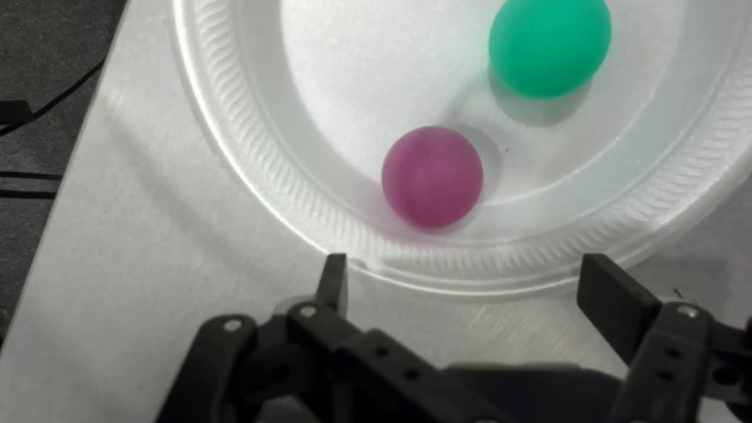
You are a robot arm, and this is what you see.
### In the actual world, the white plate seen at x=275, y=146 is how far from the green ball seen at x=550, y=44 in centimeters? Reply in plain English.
Straight line: 11.1 cm.

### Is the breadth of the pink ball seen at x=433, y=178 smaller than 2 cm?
No

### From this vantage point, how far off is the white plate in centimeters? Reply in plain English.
Roughly 18.2 cm.

